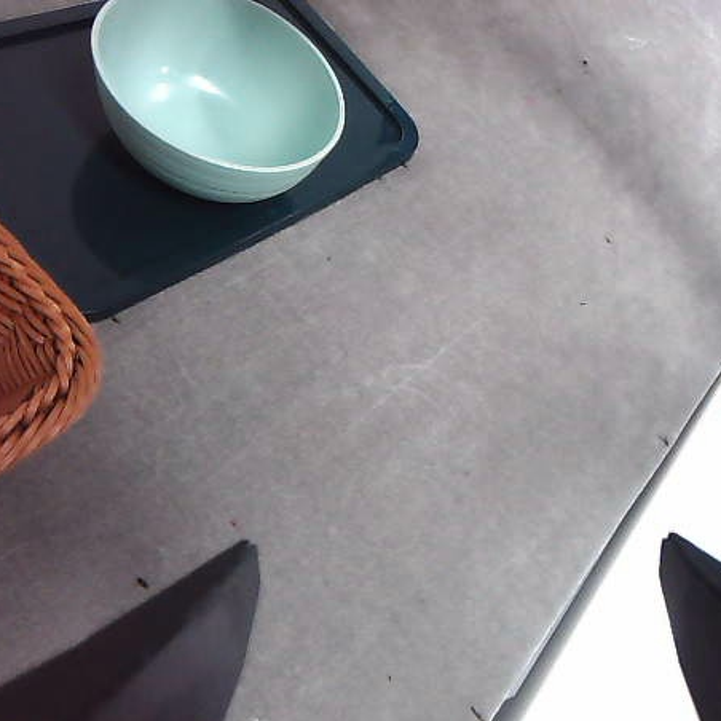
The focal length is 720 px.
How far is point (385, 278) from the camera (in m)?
0.425
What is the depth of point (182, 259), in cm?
36.5
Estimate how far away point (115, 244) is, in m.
0.352
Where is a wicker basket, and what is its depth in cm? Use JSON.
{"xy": [19, 350], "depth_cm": 26.7}
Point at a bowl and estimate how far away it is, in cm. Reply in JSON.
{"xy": [220, 96], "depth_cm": 41.5}
